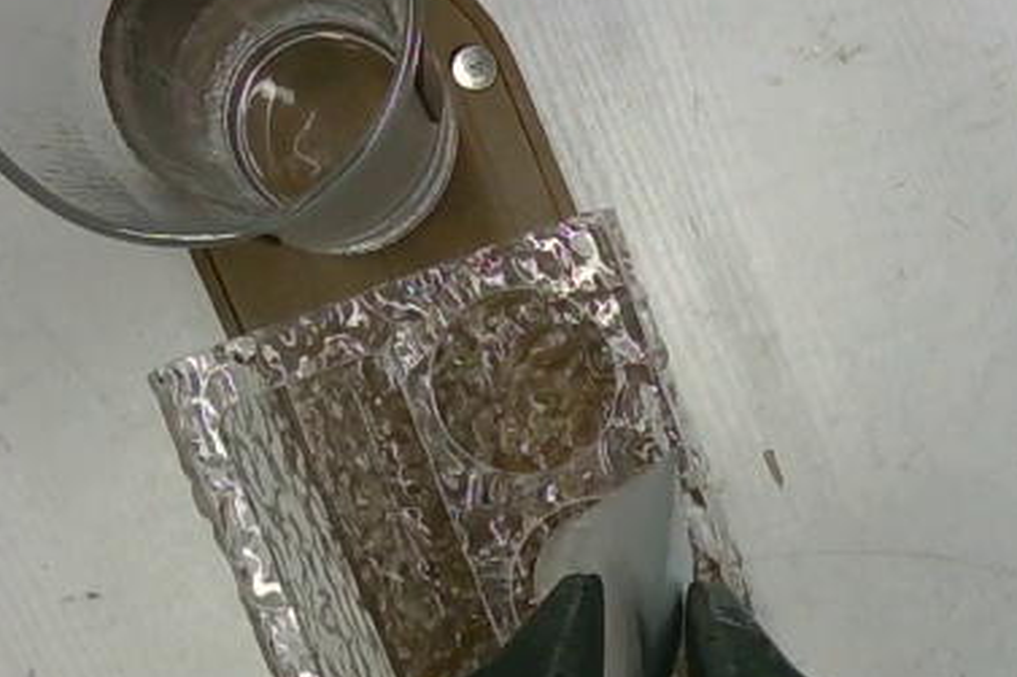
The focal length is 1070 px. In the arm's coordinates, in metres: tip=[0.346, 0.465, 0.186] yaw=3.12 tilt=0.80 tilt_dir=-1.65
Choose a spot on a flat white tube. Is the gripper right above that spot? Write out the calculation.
Flat white tube: pixel (627, 610)
Going straight down, the gripper lands at: (640, 604)
Error right in the image ~ -0.002 m
Error up in the image ~ 0.003 m
Image right, in the arm's axes = (cos(yaw), sin(yaw)) = (cos(3.12), sin(3.12)) = (-1.000, 0.022)
Image up, in the arm's axes = (-sin(yaw), cos(yaw)) = (-0.022, -1.000)
Move = error right * image right + error up * image up = -0.002 * (-1.000, 0.022) + 0.003 * (-0.022, -1.000) = (0.002, -0.003) m
Goal = tip + move = (0.346, 0.465) + (0.002, -0.003) = (0.348, 0.462) m
Length of the move = sqrt(0.002**2 + (-0.003)**2) = 0.004 m
Lined up (within 0.02 m)? 0.004 < 0.02, so yes
